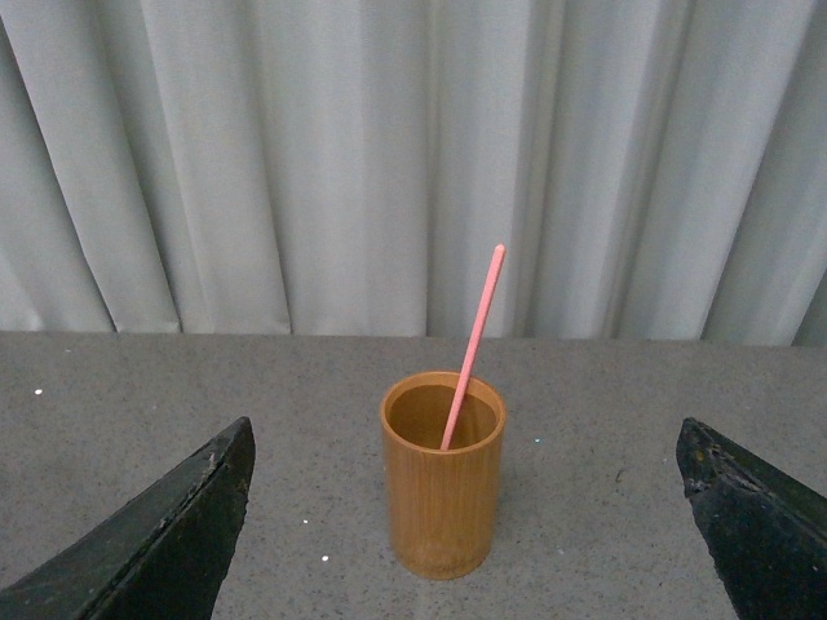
Q: Q: how far are the fingertips from the cup? Roughly is fine.
A: 24 cm.
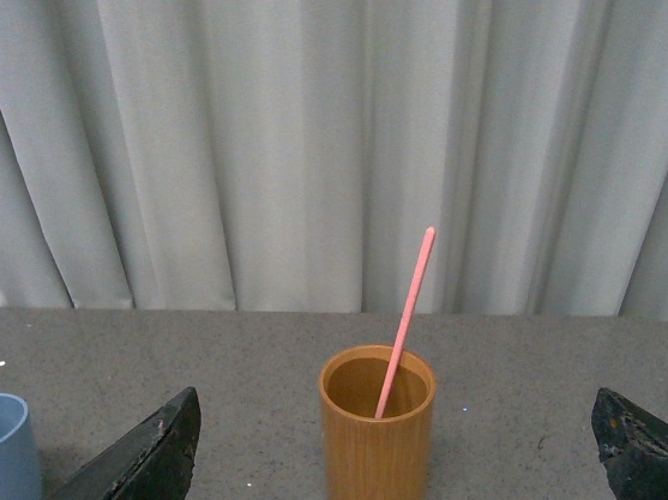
Q: Q: how far are the fingertips from the cup near x=375, y=458? Roughly is fine.
A: 24 cm.
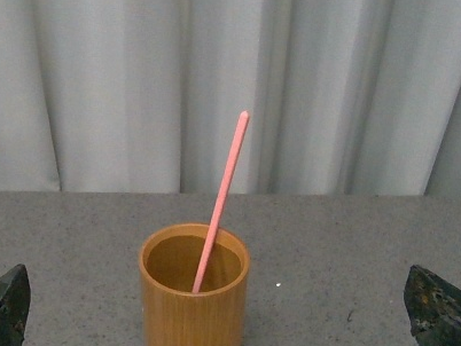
Q: Q: how far are the fingertips from the cup? Roughly is fine.
A: 24 cm.
